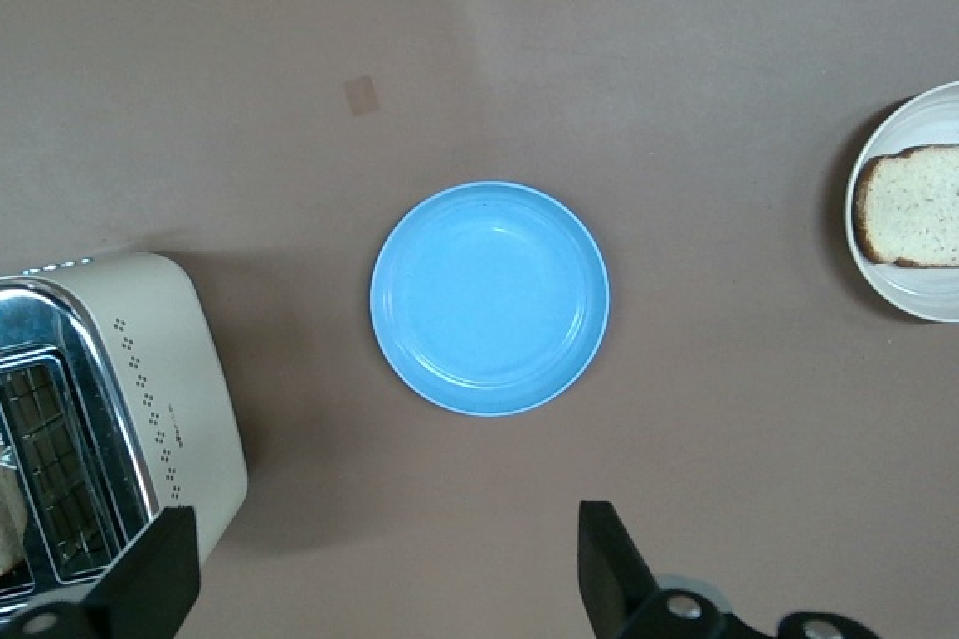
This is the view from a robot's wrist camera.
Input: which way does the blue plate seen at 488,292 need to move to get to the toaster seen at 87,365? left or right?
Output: left
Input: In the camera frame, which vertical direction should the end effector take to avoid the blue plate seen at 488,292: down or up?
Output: down
